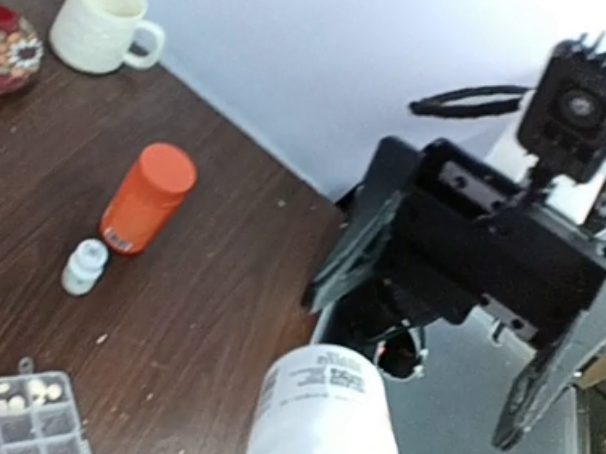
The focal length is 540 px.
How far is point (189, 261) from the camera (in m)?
0.54
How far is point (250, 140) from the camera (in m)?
0.71
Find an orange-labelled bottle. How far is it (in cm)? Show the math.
Position in the image: (161, 176)
Opposite edges: (122, 183), (170, 216)
Apparent size = sqrt((170 - 122)**2 + (216 - 183)**2) = 58 px
Actual size ~ 5.1 cm
Depth = focal length * actual size / apparent size = 540 * 5.1 / 58 = 47.5 cm
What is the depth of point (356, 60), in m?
0.68
